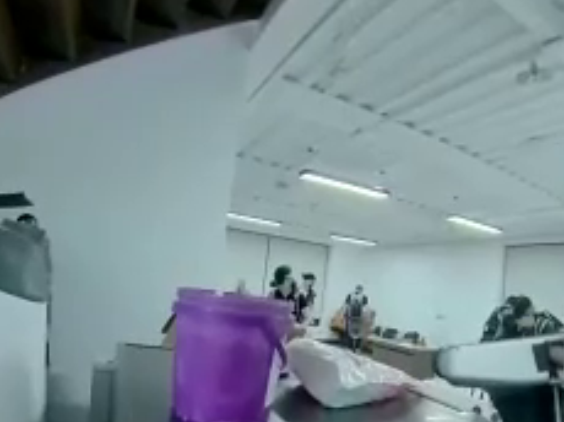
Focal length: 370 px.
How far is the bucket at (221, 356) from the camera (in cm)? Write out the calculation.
Physical span ≈ 14.1 cm
Edge pixels: (172, 359), (283, 359)
Apparent span = 283 − 172 = 111 px
Distance = focal length × physical span / apparent span = 370 × 14.1 / 111 = 47.0 cm
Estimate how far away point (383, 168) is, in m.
3.933
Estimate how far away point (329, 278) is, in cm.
527.5
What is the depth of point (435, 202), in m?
4.601
